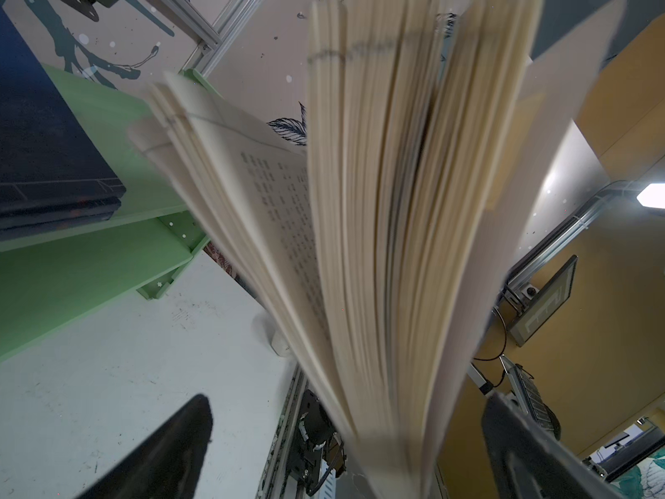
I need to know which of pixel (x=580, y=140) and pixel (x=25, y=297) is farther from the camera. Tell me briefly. I'd go with pixel (x=580, y=140).
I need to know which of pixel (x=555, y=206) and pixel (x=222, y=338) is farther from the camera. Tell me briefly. I'd go with pixel (x=555, y=206).
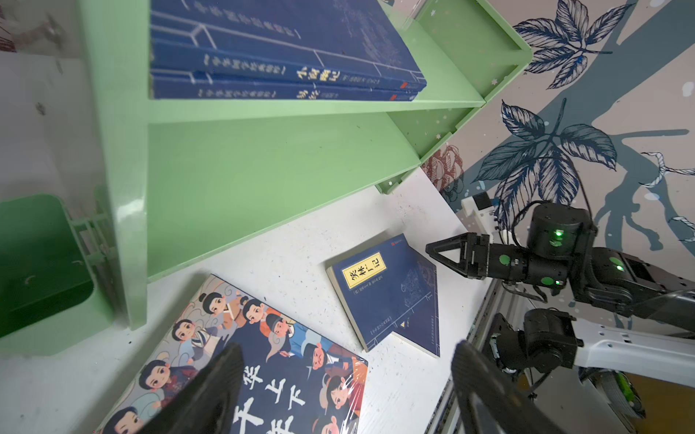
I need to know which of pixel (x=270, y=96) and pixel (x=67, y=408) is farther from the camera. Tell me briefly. I'd go with pixel (x=67, y=408).
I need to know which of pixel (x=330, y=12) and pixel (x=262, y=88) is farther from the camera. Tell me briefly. I'd go with pixel (x=330, y=12).
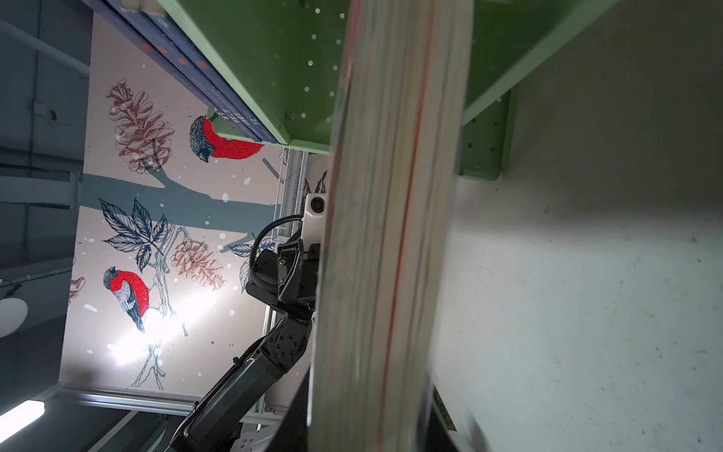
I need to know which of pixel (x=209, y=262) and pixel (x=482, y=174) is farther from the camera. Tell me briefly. I'd go with pixel (x=209, y=262).
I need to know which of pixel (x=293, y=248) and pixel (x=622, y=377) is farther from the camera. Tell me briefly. I'd go with pixel (x=293, y=248).
